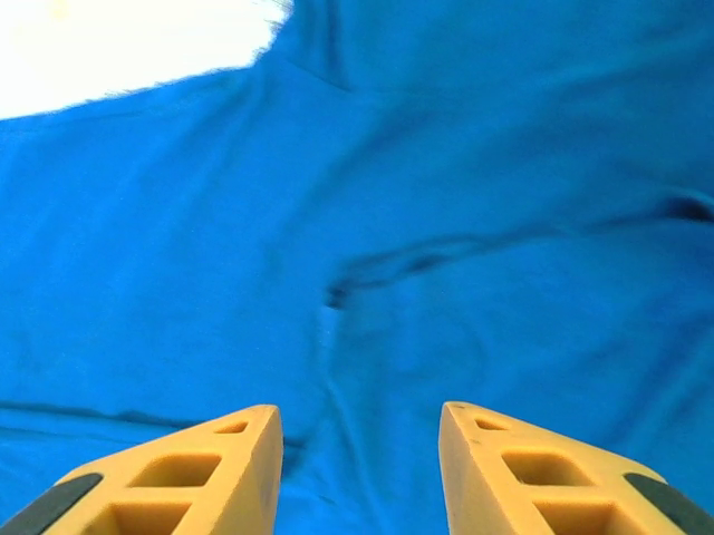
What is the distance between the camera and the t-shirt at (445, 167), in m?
Around 0.180 m.
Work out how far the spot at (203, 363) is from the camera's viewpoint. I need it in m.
Around 0.231 m.
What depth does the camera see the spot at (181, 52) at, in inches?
Around 9.4 in.
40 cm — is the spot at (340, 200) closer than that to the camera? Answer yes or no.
Yes.
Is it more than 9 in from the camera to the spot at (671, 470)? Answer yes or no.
No.
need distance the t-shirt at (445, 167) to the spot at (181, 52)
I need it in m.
Around 0.165 m.
